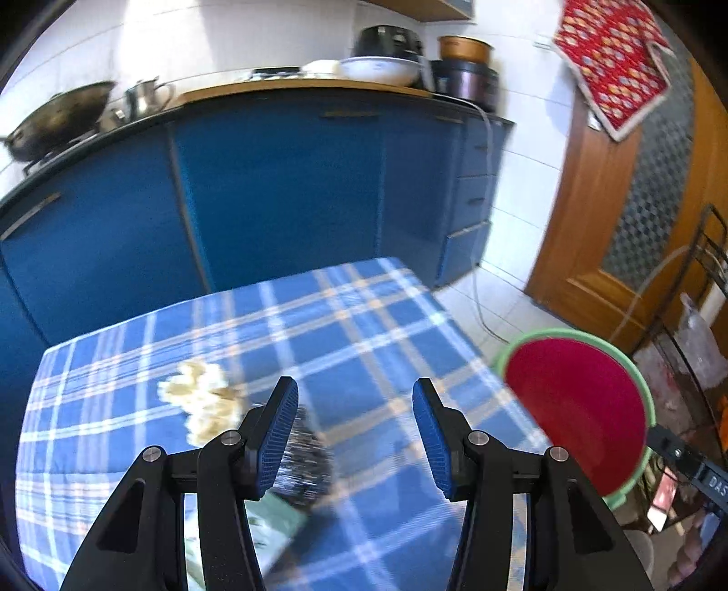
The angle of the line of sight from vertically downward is 51 degrees.
